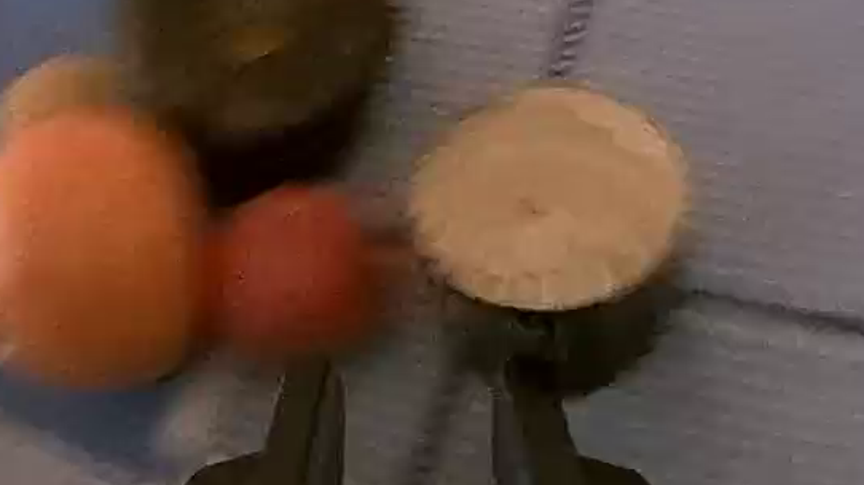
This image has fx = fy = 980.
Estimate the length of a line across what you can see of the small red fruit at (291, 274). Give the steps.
Real size ≈ 2.5 cm
Endpoints: (222, 276), (398, 272)
Size in pixels = sqrt((398 - 222)^2 + (276 - 272)^2) = 176 px
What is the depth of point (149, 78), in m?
0.15
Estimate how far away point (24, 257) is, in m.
0.12
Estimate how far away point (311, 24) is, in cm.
15.1
